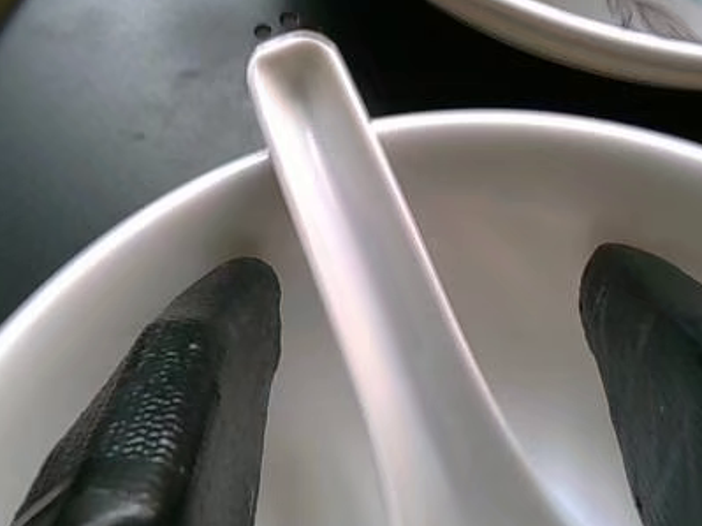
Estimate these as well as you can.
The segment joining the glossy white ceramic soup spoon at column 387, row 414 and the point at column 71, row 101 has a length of 97mm.
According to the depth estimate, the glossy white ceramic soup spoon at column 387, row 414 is 99mm from the camera.
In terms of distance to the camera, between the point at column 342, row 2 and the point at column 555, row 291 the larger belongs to the point at column 342, row 2.
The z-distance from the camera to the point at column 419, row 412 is 100mm.
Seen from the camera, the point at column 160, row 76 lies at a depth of 150mm.
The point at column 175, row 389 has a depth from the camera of 68mm.
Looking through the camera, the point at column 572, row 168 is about 100mm away.
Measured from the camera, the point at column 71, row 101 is 148mm away.
